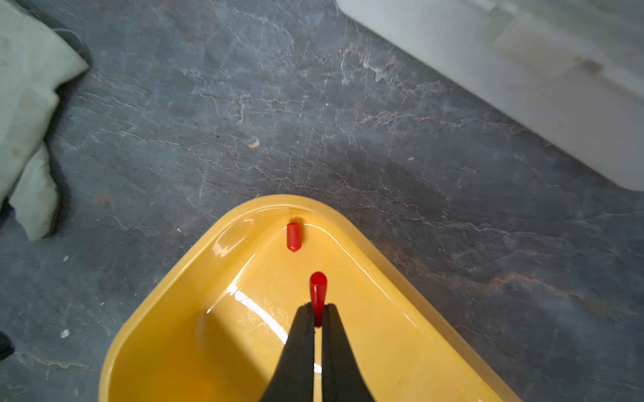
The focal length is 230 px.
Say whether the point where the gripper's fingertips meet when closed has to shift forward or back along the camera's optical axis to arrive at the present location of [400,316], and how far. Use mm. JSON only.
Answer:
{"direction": "forward", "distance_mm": 63}

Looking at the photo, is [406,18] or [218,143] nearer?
[406,18]

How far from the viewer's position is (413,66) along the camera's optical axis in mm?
169

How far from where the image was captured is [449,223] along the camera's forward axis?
0.530 feet

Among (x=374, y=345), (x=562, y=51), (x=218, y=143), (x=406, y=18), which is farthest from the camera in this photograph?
(x=218, y=143)

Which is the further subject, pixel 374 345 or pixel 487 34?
pixel 374 345

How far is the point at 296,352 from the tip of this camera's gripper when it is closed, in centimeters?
2.9

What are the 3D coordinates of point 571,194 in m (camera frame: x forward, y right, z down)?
(0.154, 0.174, 0.000)

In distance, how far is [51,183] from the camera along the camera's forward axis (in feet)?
0.628

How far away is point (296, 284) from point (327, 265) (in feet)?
0.089

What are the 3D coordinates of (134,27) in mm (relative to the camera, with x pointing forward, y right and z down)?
(196, -160, -136)

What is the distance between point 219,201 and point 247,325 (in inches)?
3.62

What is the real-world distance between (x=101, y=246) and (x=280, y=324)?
165 millimetres

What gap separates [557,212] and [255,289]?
8.64 inches

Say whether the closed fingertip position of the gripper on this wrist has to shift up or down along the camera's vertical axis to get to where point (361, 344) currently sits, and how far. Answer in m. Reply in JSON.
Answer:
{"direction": "down", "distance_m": 0.050}

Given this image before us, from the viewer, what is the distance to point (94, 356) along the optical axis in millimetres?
187

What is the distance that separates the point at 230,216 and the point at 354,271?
0.097 metres

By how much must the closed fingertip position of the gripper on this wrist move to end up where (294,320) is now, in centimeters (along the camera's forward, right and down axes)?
(-1.2, -0.9, -0.7)

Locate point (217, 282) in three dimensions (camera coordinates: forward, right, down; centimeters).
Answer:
(16.5, -7.3, 6.0)

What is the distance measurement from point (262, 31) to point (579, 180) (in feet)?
0.830

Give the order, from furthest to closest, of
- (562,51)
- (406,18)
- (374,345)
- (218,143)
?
(218,143) → (374,345) → (406,18) → (562,51)

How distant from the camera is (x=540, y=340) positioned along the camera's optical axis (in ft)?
0.500

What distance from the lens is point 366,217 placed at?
168mm

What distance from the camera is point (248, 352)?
0.170 metres

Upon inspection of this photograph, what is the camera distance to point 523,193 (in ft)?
0.515

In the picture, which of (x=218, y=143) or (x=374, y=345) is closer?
(x=374, y=345)

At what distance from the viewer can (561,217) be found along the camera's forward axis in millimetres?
154
